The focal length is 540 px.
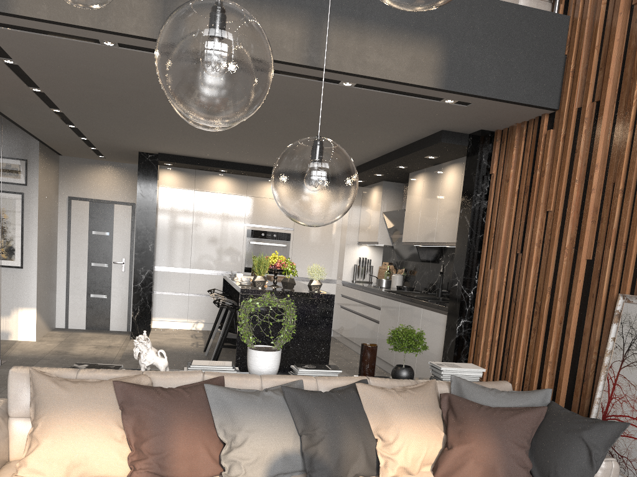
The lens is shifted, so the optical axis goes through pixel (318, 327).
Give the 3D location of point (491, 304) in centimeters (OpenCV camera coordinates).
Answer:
(139, -18, 438)

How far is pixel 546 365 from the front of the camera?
12.1 ft

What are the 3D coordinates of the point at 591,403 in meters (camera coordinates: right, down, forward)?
(1.65, 0.46, 3.28)

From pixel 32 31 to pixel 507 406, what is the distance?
138 inches

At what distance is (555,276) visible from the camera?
12.1 ft

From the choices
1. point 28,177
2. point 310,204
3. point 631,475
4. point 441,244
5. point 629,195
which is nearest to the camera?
point 310,204

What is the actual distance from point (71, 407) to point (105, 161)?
6.85 metres

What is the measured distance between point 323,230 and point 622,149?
17.8ft

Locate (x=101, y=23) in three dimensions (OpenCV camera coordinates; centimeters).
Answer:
(-120, -167, 299)

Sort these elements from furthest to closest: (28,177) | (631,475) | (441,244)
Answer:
(28,177) → (441,244) → (631,475)

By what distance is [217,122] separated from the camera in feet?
3.66

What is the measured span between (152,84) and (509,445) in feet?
11.4

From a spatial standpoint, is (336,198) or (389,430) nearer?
(336,198)

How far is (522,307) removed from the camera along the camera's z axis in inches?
159

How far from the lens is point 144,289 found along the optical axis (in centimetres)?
747

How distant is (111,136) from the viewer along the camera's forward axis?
6246 millimetres

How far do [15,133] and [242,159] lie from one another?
116 inches

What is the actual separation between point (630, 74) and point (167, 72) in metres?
3.10

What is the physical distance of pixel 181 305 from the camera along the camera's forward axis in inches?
313

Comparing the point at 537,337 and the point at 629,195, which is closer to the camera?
the point at 629,195

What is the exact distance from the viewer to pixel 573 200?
11.5ft

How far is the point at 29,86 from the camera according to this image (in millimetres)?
4363

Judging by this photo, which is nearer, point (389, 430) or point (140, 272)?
point (389, 430)
